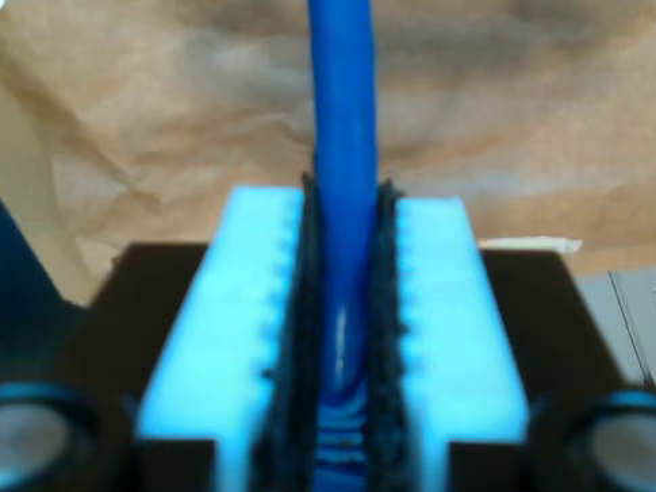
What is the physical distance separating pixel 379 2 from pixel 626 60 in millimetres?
122

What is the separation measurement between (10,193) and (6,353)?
2.094ft

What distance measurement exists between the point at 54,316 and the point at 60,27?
2.486ft

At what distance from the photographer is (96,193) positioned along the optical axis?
0.431m

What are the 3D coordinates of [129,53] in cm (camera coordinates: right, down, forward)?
(-9.0, -8.7, 37.6)

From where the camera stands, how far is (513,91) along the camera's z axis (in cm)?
39.3

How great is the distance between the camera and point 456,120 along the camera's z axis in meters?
0.404

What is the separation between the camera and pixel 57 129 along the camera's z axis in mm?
409

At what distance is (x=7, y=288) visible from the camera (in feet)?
3.560

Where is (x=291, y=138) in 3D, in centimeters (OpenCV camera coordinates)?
(-1.8, -5.4, 41.4)

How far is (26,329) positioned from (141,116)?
73.2 cm

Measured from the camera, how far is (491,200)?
0.433 meters

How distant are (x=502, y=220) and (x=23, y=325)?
779mm

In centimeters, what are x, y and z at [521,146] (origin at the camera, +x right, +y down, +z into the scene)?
(9.8, -5.0, 41.3)

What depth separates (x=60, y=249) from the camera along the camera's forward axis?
0.472 m

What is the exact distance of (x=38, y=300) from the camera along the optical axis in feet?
3.535

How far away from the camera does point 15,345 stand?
1037mm

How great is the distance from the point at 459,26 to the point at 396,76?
37 mm
